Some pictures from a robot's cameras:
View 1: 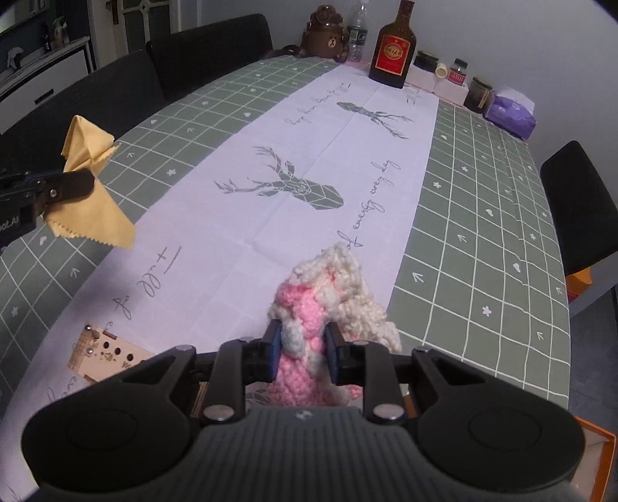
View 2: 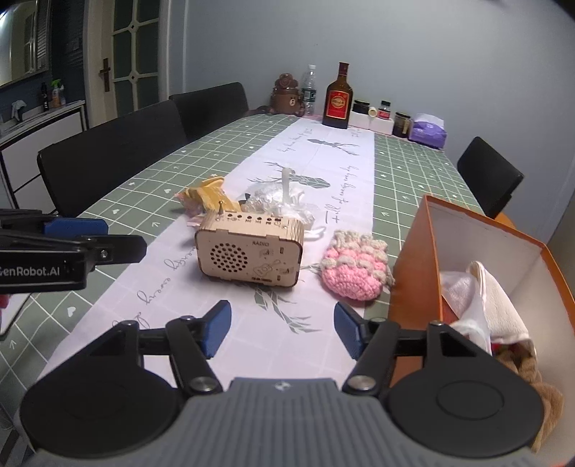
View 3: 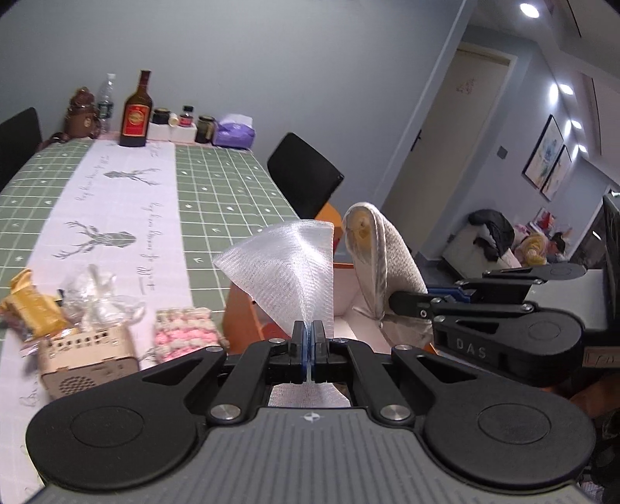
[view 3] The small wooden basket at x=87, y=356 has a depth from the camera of 19.6 centimetres.
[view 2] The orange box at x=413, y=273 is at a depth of 24.1 centimetres.
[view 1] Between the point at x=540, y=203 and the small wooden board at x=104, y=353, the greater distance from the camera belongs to the point at x=540, y=203.
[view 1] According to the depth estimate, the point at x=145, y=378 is 7.3 centimetres from the camera.
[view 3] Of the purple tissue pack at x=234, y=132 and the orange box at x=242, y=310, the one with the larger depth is the purple tissue pack.
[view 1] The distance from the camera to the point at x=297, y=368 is 12.6 centimetres.
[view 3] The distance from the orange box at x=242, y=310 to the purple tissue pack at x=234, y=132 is 86.6 centimetres.
